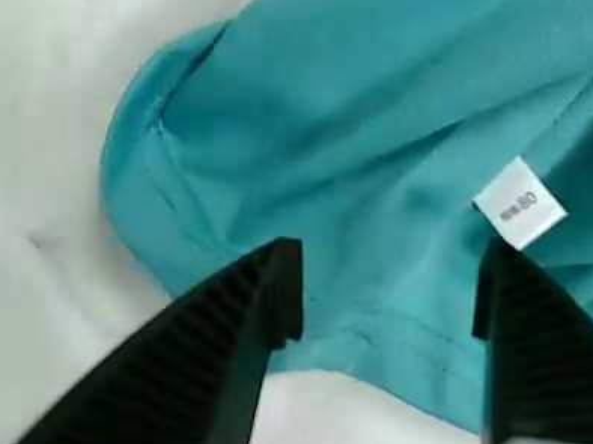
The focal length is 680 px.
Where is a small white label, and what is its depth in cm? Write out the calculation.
Location: (521, 203)
Edge pixels: (495, 178), (541, 233)
Size in the image = sqrt((541 - 495)^2 + (233 - 178)^2) = 72 px
True size: about 1.8 cm
Distance from the camera = focal length * true size / size in the image = 680 * 1.8 / 72 = 17.0 cm
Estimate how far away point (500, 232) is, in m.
0.167
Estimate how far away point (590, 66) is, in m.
0.145
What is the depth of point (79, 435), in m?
0.083
